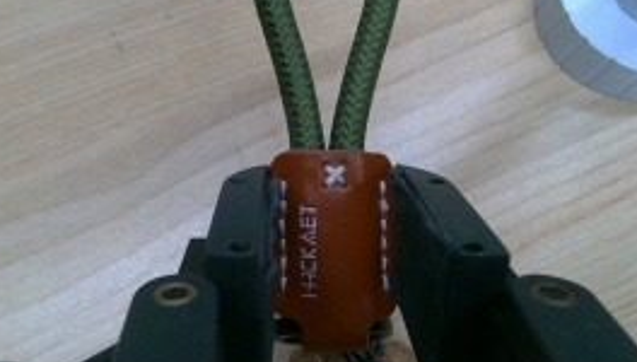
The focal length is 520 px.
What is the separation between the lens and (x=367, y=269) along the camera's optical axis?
96 mm

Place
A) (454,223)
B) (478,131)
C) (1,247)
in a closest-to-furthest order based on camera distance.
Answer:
(454,223) < (1,247) < (478,131)

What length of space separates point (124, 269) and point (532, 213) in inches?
4.72

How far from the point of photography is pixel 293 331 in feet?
0.321

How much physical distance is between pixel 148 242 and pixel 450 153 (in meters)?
0.094

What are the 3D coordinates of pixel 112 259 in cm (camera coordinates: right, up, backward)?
(-5.9, -2.2, -14.5)

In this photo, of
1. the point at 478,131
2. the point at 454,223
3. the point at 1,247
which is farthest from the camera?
the point at 478,131

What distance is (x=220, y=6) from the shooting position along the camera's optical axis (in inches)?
6.72

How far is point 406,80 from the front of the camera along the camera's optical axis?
0.551ft

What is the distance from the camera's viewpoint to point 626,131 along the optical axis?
0.555ft

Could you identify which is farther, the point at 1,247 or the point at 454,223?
the point at 1,247

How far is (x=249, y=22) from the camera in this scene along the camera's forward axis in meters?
0.170

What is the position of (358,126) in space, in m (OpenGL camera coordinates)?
(0.008, 0.011, -0.103)

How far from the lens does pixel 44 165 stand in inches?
5.95

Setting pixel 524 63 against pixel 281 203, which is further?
pixel 524 63

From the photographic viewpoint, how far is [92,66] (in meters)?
0.161

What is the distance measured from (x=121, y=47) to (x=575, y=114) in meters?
0.145

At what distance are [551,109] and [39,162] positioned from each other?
0.521 ft

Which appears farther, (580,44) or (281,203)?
(580,44)

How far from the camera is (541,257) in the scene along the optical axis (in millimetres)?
156

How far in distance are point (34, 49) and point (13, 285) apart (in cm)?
7.5

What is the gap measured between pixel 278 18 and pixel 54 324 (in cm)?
10.4

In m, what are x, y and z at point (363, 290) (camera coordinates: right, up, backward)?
(0.008, -0.020, -0.096)
